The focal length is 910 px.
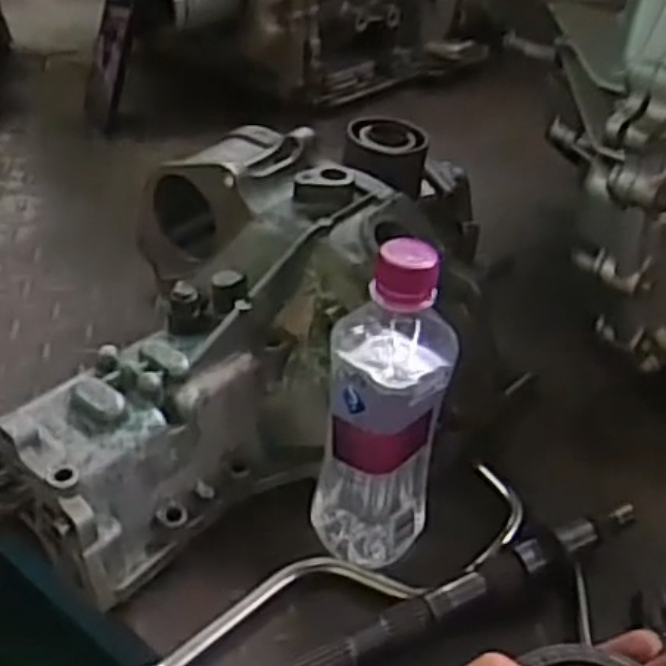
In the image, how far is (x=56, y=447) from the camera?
1.606 feet

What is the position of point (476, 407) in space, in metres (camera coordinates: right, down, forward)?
(0.099, 0.051, 0.629)

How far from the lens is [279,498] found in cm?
57.2

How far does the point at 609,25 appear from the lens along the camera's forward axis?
2.096 feet

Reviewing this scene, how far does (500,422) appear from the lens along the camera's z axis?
0.651 meters

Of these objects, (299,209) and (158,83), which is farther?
(158,83)

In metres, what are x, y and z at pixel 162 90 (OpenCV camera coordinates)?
(-0.199, -0.284, 1.066)

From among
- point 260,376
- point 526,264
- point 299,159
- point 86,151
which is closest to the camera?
point 260,376

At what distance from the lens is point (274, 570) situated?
52.0 cm

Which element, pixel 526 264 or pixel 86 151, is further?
pixel 86 151

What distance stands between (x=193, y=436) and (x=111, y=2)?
2.052 ft

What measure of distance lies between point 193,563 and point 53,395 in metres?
0.127

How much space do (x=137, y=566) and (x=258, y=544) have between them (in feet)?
0.238

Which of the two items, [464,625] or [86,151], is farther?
[86,151]

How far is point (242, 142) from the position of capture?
2.211 ft

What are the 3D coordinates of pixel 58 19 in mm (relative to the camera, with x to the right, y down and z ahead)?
(-380, -433, 1261)

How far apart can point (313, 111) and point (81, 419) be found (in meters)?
0.629

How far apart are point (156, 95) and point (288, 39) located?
0.584ft

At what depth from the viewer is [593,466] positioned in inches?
26.72

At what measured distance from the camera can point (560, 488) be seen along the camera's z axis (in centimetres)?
64.4

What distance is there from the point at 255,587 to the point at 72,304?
32.6cm

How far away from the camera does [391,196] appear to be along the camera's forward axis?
62.2 centimetres

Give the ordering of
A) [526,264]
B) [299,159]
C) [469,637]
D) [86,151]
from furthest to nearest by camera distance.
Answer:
[86,151] > [526,264] > [299,159] > [469,637]
